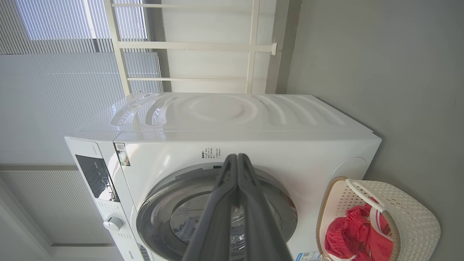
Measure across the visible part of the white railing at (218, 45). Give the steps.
True span ≈ 92.2 cm
Edge pixels: (113, 47), (276, 45)
Span in pixels = sqrt((276 - 113)^2 + (47 - 45)^2) = 163 px
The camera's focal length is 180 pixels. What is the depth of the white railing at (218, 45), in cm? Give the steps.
Depth = focal length * true span / span in pixels = 180 * 92.2 / 163 = 101.8 cm
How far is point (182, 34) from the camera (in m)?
1.066
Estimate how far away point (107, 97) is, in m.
1.201
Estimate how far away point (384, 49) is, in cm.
44.6
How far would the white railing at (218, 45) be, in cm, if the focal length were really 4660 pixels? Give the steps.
Depth = focal length * true span / span in pixels = 4660 * 92.2 / 163 = 2635.9 cm
